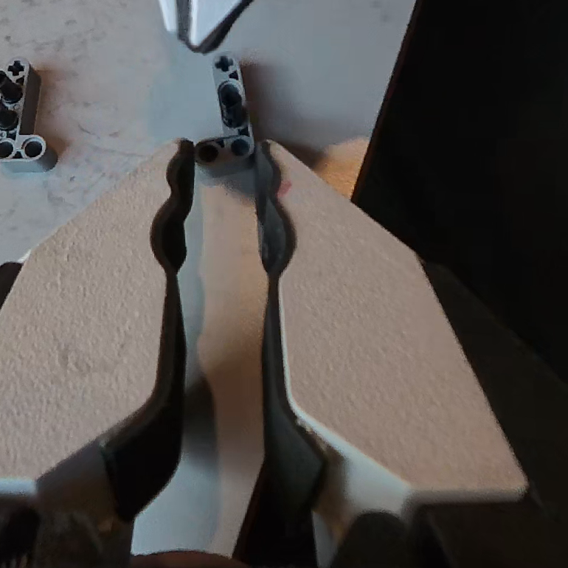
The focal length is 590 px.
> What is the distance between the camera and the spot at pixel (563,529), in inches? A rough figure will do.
I'd estimate 3 inches.
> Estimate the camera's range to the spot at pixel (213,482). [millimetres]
138 millimetres, roughly.
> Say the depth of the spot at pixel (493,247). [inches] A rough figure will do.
Looks like 9 inches.
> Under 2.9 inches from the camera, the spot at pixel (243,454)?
Nope.
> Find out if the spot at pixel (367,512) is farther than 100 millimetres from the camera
Nope.
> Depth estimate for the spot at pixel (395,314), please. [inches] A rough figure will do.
Estimated at 3 inches.
